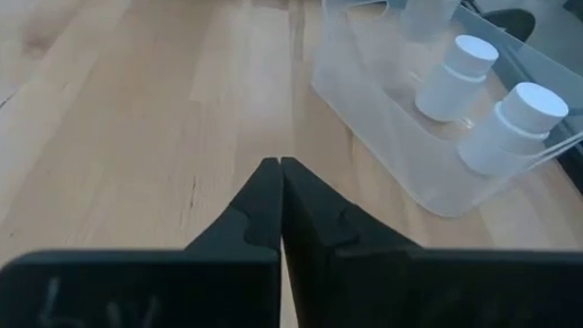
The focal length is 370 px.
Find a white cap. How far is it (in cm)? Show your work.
Pixel: (533, 108)
Edge pixels: (515, 126), (550, 91)
Apparent size = sqrt((550 - 515)**2 + (126 - 91)**2) = 49 px
Real size ~ 3.7 cm
Depth = focal length * real size / apparent size = 370 * 3.7 / 49 = 27.9 cm
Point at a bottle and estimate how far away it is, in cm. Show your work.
Pixel: (455, 78)
Edge pixels: (430, 117), (482, 39)
Apparent size = sqrt((482 - 430)**2 + (117 - 39)**2) = 94 px
Real size ~ 7.7 cm
Depth = focal length * real size / apparent size = 370 * 7.7 / 94 = 30.3 cm
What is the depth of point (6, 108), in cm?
29.6
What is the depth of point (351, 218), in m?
0.071
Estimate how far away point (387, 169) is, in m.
0.298
